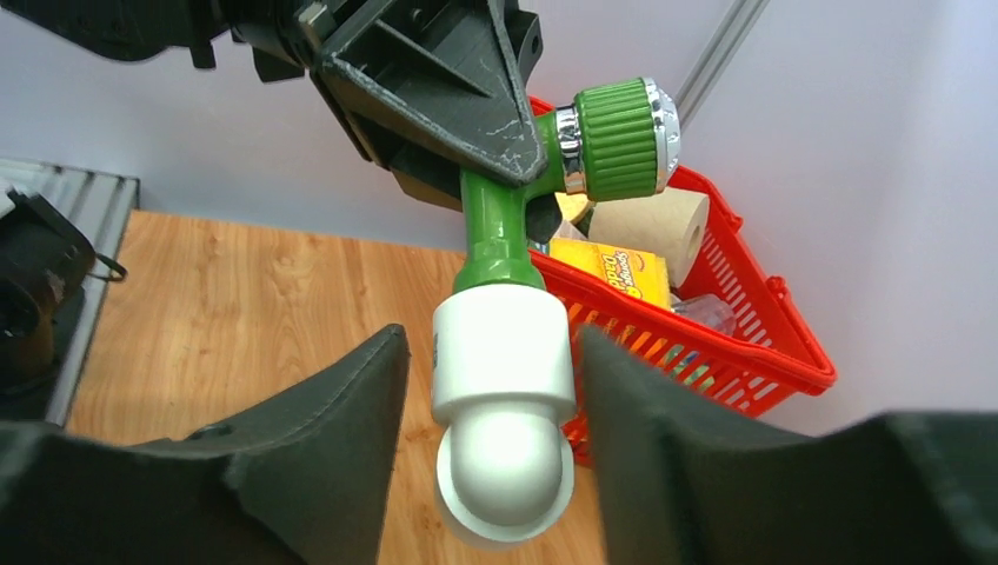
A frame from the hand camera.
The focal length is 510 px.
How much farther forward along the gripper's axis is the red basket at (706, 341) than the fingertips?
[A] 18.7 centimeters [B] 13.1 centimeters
B
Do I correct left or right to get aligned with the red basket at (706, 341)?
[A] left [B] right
B
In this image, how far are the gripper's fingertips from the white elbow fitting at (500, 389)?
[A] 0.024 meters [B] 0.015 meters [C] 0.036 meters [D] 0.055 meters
C
